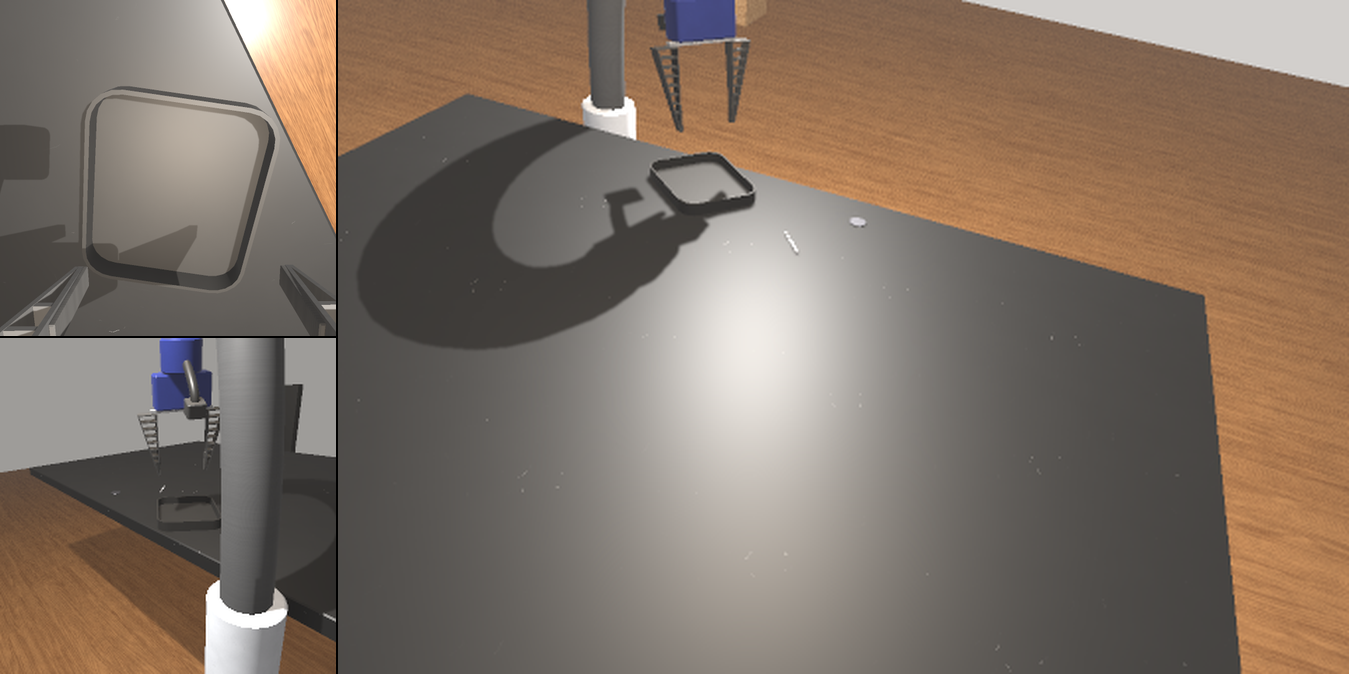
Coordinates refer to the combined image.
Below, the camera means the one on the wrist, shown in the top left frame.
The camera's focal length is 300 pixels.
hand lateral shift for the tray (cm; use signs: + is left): 0.5
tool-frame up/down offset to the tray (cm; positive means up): 1.7
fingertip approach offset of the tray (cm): 9.4
